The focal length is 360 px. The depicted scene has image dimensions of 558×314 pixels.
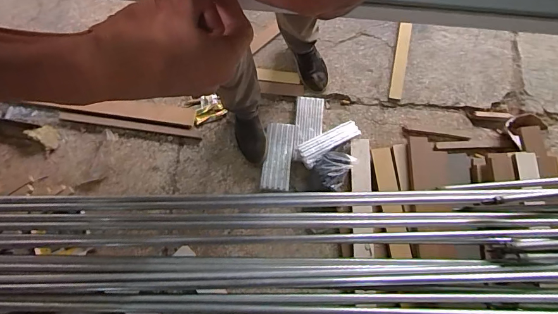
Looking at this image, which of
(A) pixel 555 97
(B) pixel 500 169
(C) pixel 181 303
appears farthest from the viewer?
(A) pixel 555 97

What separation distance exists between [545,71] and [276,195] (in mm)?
1159

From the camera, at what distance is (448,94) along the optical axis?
1.284 m

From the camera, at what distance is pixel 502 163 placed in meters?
1.130

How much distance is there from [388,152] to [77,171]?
1.046 meters

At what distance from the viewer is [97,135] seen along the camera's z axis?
1.215 m

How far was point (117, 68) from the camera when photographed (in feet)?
0.694

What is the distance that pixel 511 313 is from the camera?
745 millimetres

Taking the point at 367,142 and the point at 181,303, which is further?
the point at 367,142

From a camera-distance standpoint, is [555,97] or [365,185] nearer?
[365,185]

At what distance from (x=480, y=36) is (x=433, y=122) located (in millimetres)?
379

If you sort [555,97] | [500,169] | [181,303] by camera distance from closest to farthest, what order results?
1. [181,303]
2. [500,169]
3. [555,97]

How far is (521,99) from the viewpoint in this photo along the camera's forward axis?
4.261 ft

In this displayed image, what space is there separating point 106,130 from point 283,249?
0.714m

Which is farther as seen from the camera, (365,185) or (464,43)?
(464,43)

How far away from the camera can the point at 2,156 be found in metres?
1.199

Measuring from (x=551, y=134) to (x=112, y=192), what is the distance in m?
1.508

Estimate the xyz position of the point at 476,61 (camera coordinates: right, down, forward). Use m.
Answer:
(0.729, -0.353, 1.314)

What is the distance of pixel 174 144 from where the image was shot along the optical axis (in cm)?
122.2

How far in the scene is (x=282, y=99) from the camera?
49.73 inches

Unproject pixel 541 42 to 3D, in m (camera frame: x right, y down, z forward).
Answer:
(0.998, -0.435, 1.357)

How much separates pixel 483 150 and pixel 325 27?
2.286 ft

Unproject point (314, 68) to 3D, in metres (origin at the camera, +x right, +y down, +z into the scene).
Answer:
(0.121, -0.305, 1.231)
